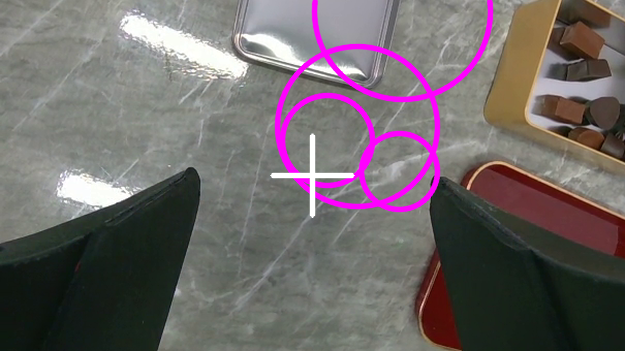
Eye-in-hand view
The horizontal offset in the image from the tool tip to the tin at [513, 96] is 16 centimeters right.
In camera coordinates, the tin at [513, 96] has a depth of 33 centimeters.
